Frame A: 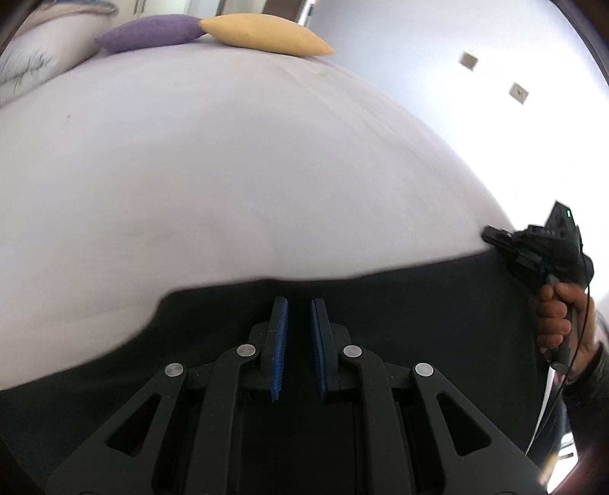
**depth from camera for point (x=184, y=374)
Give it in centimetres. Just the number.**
6.0

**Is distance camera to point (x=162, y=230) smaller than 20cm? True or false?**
True

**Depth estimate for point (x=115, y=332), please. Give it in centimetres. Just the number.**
9.6

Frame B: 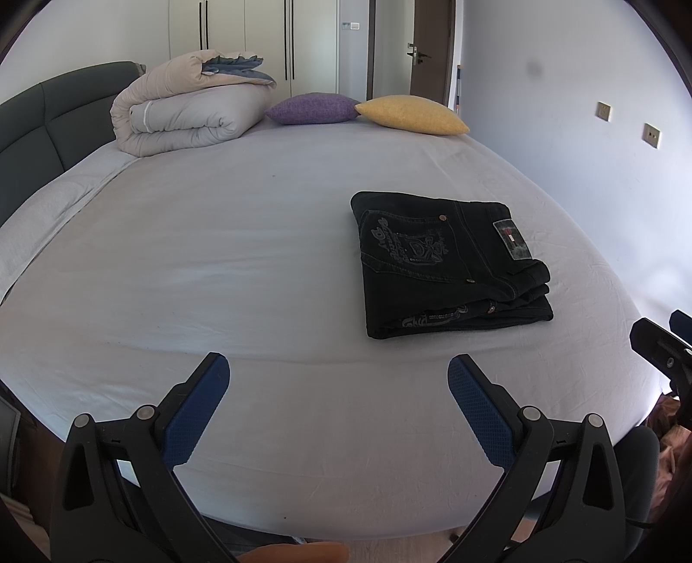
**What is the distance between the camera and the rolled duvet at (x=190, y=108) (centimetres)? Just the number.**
64.0

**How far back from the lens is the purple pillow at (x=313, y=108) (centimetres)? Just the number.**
81.6

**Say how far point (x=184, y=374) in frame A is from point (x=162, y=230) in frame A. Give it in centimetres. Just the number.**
10.9

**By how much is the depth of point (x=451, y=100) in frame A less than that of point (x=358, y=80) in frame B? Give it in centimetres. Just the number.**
142.0

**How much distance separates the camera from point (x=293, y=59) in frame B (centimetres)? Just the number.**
178.8

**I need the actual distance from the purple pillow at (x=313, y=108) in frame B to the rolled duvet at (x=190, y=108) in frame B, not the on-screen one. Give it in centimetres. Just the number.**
43.8

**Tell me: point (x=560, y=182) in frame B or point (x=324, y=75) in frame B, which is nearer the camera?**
point (x=560, y=182) in frame B

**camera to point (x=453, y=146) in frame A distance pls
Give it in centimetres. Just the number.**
103.4

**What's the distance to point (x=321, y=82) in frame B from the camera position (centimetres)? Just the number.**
199.7

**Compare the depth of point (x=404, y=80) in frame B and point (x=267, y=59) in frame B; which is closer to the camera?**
point (x=267, y=59) in frame B

